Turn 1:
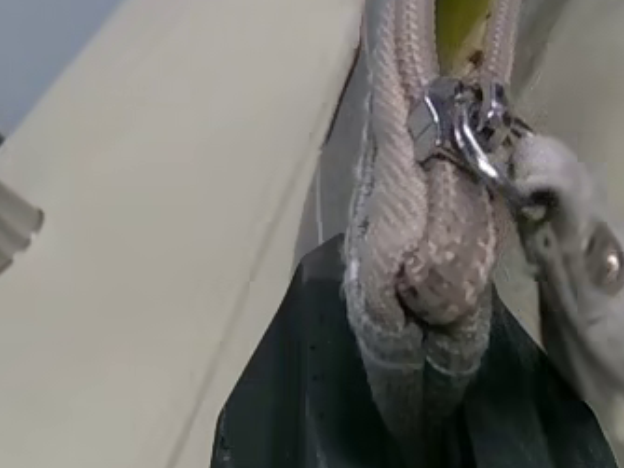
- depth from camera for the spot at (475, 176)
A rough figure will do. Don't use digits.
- Three inches.
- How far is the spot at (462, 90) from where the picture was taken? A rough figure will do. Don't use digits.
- Three inches.
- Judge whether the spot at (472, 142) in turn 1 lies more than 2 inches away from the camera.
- Yes.
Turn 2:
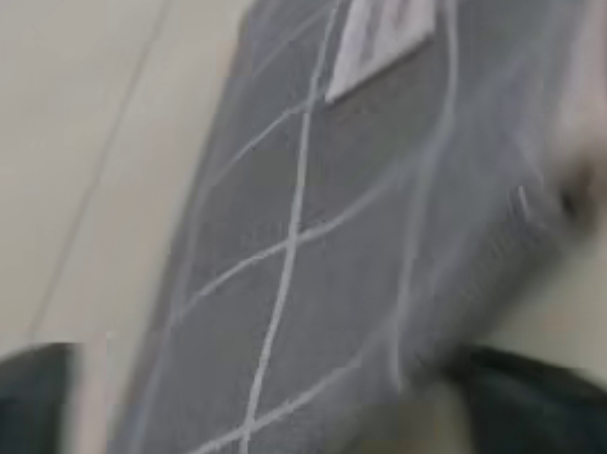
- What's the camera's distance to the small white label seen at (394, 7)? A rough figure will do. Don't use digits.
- Seven inches.
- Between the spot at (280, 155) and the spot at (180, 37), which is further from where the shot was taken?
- The spot at (180, 37).
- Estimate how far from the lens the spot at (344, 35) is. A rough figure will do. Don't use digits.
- Eight inches.
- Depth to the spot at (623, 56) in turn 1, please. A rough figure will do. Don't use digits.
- Nine inches.
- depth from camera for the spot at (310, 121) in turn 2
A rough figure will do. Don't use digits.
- Eight inches.
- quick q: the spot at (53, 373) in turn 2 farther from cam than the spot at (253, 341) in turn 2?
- No.
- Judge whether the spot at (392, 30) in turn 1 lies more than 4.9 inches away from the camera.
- No.
